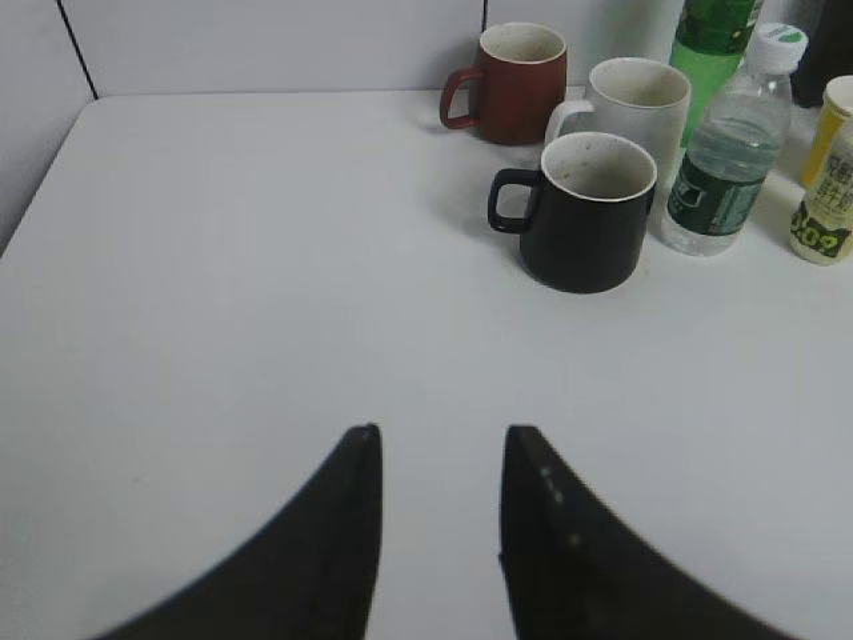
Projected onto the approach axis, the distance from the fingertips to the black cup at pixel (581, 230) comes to 33 centimetres.
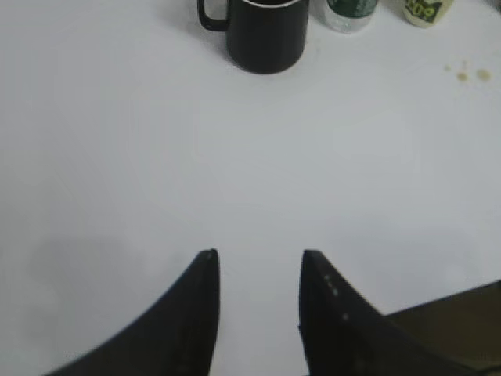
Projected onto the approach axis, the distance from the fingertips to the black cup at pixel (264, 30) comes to 30 centimetres.
